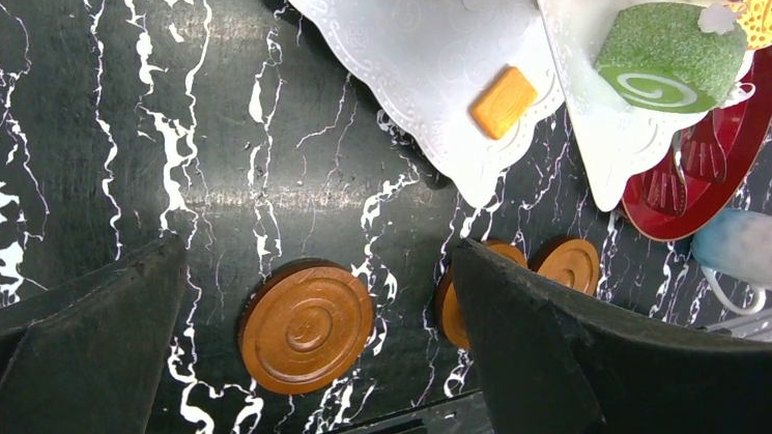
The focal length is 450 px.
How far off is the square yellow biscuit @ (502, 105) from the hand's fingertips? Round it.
Close to 28 cm.
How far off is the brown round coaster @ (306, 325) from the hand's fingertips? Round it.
Close to 22 cm.
